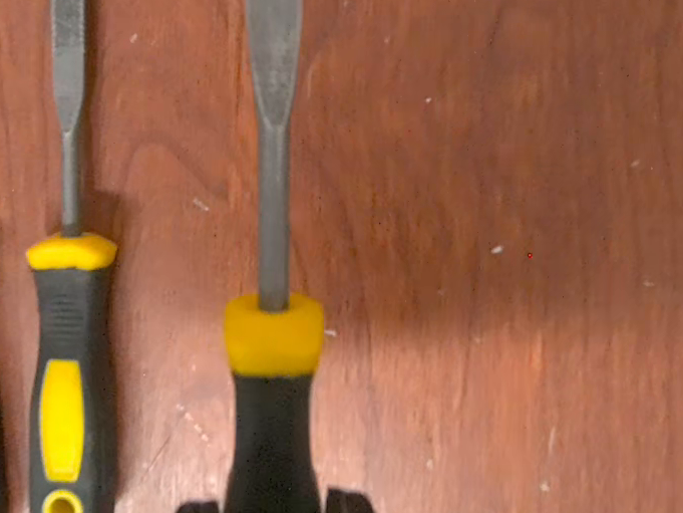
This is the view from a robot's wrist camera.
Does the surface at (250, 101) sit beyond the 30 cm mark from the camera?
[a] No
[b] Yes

a

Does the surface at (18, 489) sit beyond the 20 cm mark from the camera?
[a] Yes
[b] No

b

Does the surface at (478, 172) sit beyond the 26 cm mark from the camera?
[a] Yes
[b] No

b

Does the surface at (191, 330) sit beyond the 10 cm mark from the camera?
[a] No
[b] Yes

b

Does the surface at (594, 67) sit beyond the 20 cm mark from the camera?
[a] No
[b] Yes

a

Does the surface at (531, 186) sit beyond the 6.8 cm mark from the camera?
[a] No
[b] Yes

b

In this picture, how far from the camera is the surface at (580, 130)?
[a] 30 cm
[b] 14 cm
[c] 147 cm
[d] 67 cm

b

